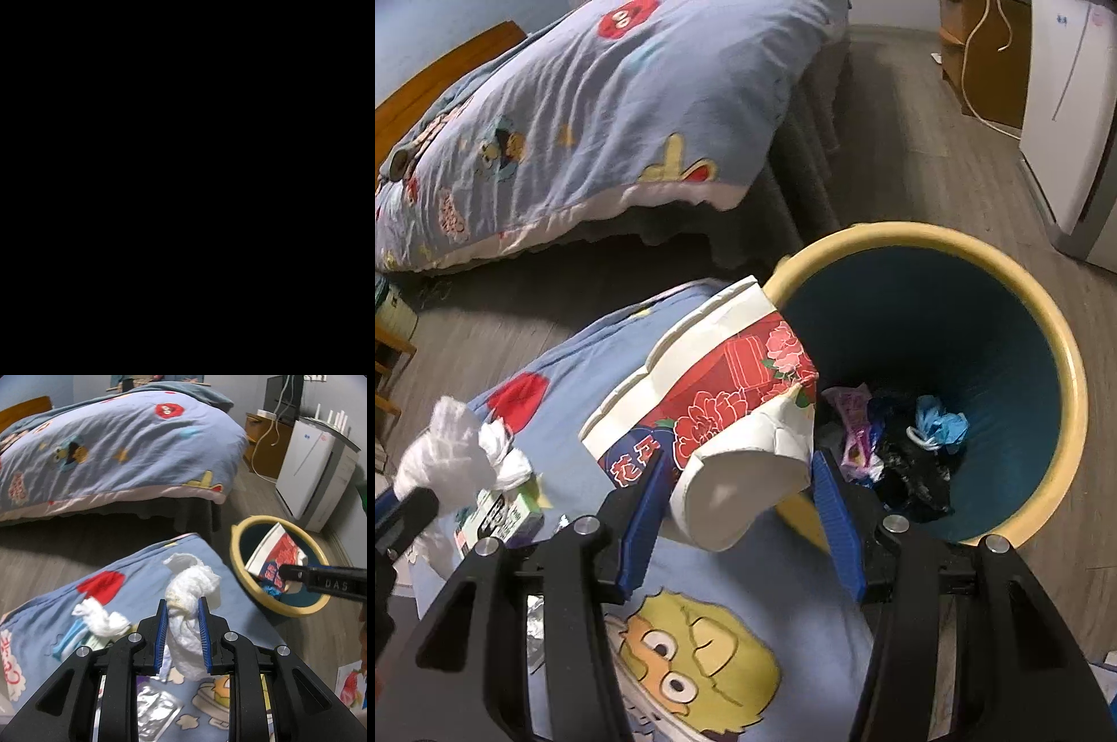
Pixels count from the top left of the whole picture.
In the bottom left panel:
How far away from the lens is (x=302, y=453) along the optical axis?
0.631 meters

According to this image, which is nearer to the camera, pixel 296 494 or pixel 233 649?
pixel 233 649

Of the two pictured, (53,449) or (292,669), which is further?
(53,449)

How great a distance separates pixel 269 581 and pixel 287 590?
0.087ft

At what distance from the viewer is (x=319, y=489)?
0.602 meters

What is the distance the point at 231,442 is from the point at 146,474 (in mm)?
200

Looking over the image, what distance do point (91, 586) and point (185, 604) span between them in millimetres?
229

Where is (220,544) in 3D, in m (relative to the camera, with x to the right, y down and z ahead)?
(0.143, -0.052, 0.663)

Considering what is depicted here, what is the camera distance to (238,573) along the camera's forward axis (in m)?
0.292

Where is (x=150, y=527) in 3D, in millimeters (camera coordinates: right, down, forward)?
(-138, -131, 719)

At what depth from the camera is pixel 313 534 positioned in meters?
0.793

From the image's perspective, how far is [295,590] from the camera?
17.7 centimetres

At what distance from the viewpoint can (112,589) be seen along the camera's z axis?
0.933 feet

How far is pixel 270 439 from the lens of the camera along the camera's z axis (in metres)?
0.940

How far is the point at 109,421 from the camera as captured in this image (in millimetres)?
333

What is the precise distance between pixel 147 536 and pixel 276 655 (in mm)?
666

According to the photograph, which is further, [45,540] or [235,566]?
[45,540]
